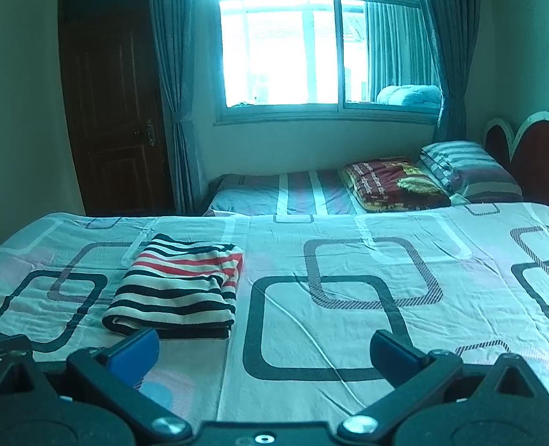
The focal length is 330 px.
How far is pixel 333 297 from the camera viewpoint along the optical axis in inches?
21.60

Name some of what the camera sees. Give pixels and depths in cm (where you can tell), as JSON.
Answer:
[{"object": "bright window", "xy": [309, 51]}, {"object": "striped pillow", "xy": [463, 165], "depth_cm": 161.8}, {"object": "shirt", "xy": [182, 290], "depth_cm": 51.9}, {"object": "dark door", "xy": [112, 119], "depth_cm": 209.3}, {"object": "dark red blanket", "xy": [393, 183], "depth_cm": 165.2}]

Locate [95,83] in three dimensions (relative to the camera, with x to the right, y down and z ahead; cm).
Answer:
(-129.1, -105.3, 197.7)

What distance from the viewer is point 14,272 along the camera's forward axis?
60.2 centimetres

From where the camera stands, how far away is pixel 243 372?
422 mm

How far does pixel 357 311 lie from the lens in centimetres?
51.0

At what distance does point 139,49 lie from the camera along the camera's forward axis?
1.89 metres

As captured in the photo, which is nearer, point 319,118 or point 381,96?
point 319,118

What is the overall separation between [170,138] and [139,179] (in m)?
0.43

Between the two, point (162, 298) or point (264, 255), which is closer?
point (162, 298)

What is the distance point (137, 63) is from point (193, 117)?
58.1 cm

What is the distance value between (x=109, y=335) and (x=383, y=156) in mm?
2143

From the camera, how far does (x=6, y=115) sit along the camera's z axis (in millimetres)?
1446

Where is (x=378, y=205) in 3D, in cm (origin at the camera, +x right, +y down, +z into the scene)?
(52.6, -9.3, 159.6)

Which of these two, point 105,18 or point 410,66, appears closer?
point 105,18

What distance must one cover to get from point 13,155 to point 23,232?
128.5 cm

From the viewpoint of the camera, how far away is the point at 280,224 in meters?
0.83

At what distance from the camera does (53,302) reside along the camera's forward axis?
1.772 feet
